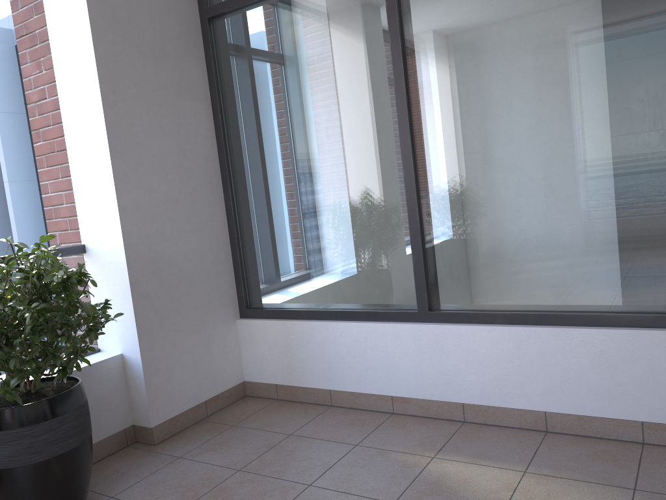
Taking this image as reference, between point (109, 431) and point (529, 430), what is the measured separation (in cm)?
213

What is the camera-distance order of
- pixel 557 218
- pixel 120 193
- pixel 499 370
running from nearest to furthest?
pixel 557 218, pixel 499 370, pixel 120 193

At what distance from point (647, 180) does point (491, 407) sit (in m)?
1.26

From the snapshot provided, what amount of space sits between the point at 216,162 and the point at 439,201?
4.80 feet

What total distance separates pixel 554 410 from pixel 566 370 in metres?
0.21

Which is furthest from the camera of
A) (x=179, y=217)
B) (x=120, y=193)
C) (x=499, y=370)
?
(x=179, y=217)

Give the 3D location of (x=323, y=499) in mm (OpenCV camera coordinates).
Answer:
(-38, 1008, 2332)

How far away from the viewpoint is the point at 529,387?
271cm

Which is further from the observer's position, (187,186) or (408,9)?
(187,186)

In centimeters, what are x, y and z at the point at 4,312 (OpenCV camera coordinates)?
(-124, 23, 217)

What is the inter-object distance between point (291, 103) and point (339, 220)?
28.4 inches

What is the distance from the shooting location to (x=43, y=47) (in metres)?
3.09

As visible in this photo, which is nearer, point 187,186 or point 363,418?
point 363,418

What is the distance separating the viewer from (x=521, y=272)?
107 inches

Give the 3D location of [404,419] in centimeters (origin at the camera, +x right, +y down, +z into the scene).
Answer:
(37, 89, 303)

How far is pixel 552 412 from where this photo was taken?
267 centimetres

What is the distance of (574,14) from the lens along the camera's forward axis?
244 centimetres

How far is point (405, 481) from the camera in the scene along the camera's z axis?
2.40 meters

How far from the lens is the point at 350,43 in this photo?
119 inches

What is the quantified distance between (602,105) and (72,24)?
2.57 metres

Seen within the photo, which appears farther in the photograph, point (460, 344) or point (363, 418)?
point (363, 418)

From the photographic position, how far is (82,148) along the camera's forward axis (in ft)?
9.96

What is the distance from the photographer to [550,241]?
263cm
